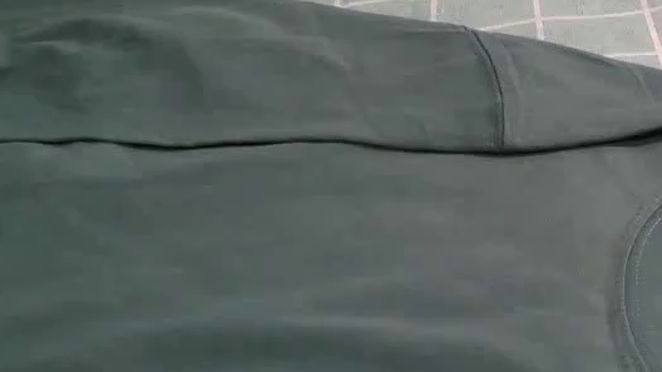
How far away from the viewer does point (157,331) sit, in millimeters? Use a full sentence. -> From the viewpoint of this photo, point (157,331) is 372 mm away.
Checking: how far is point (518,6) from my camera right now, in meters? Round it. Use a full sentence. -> The z-distance from the camera to point (518,6) is 0.52 m.
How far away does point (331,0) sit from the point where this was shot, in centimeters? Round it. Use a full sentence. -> The estimated depth of point (331,0) from the camera is 56 cm.
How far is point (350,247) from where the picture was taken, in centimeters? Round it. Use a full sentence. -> The estimated depth of point (350,247) from the camera is 39 cm.
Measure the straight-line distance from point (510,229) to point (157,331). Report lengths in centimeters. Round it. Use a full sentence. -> The straight-line distance between point (510,229) and point (157,331) is 12 cm.
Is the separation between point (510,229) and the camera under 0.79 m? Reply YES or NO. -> YES.
